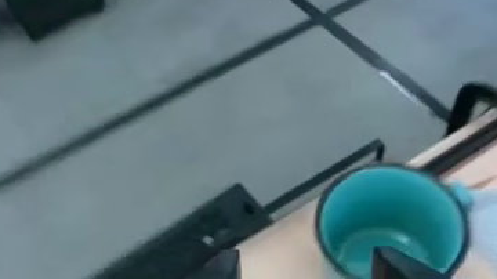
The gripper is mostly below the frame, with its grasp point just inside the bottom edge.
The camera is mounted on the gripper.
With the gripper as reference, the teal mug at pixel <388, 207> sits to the right.
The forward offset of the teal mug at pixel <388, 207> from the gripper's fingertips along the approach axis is 29.6 centimetres.
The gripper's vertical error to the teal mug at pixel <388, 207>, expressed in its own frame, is 10.5 centimetres down.
